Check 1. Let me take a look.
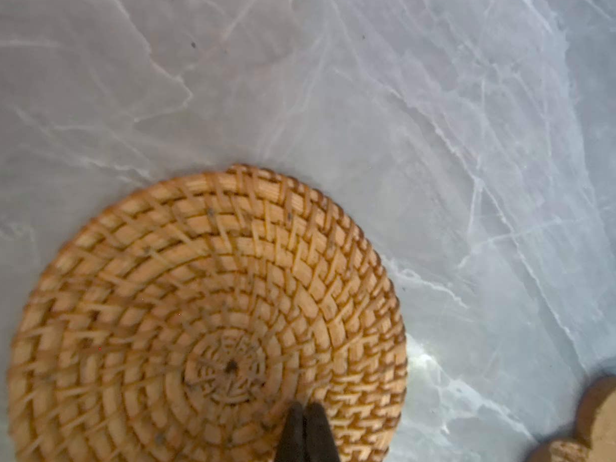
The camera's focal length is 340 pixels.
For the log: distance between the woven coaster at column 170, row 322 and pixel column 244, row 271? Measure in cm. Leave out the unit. 2.3
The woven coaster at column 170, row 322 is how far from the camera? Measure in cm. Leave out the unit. 8.9
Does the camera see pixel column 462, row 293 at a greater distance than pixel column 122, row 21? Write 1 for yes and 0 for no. 1
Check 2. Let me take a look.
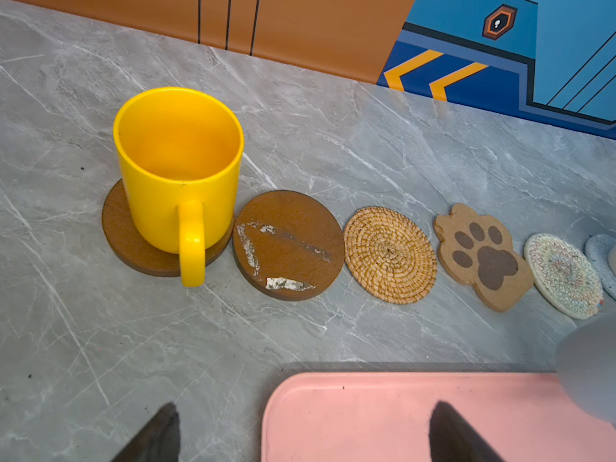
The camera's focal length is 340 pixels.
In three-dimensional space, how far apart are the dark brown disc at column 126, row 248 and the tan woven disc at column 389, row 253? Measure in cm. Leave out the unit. 24.6
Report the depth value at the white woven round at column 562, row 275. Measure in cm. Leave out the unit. 40.8
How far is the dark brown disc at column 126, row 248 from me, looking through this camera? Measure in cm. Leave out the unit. 27.4
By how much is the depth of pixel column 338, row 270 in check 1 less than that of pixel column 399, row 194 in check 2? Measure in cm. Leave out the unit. 30.8
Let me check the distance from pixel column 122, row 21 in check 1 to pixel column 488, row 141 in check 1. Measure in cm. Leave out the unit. 11.9
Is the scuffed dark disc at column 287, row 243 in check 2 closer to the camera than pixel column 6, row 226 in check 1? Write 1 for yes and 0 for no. 0
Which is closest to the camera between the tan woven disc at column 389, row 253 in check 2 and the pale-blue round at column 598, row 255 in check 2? tan woven disc
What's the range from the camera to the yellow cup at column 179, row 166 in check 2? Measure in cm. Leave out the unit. 28.7
